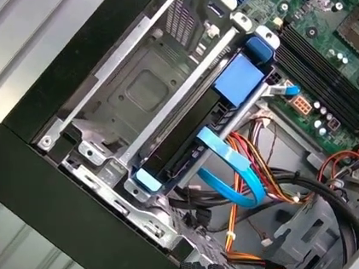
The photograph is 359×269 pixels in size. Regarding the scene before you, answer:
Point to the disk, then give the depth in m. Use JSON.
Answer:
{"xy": [181, 143], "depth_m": 0.210}

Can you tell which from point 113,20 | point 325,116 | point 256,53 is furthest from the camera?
point 325,116

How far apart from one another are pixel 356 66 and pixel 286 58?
0.08m

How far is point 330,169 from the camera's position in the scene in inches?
14.13

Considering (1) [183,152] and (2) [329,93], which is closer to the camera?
(1) [183,152]

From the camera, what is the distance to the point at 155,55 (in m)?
0.35

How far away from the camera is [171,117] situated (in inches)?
8.39

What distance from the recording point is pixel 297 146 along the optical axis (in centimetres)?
36.4

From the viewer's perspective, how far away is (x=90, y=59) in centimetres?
18.4

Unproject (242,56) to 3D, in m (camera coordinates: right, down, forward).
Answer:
(0.038, -0.047, 0.207)

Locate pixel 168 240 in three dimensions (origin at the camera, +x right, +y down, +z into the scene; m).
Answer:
(-0.007, 0.062, 0.196)

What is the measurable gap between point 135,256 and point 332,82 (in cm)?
27.2

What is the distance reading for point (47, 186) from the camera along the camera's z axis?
0.18 m

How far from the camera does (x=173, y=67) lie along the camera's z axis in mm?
357

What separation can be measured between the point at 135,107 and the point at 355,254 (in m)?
0.24

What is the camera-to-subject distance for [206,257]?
0.20 metres

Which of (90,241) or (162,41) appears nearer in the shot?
(90,241)
